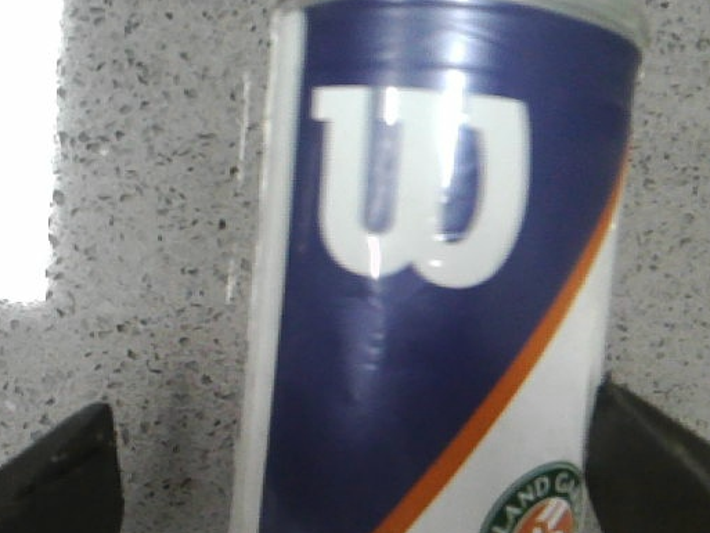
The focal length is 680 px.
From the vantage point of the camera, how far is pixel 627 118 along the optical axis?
0.380 feet

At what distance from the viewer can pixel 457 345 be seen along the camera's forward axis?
4.13 inches

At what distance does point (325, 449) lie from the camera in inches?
4.27

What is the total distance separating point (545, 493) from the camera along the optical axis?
11.2 centimetres

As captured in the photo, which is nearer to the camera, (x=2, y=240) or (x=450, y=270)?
(x=450, y=270)

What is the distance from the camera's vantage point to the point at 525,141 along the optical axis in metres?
0.103

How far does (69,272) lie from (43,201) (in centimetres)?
1.7

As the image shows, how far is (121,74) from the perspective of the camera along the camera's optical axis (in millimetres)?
159

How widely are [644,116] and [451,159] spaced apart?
118 mm

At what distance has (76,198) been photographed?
6.24 inches

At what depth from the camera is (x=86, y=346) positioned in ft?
0.532

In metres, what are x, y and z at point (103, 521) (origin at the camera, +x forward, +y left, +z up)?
(0.105, 0.039, -0.039)

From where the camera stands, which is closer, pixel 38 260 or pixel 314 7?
pixel 314 7

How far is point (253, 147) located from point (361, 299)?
0.250 ft

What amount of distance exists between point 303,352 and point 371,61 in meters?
0.047

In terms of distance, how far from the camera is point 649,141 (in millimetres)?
197

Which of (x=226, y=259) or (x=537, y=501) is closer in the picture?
(x=537, y=501)

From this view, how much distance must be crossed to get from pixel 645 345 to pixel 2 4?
19.0 cm

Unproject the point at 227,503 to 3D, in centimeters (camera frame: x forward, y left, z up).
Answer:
(17.5, 3.2, -6.0)

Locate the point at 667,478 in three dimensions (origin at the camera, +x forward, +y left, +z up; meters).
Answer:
(0.091, -0.041, -0.028)
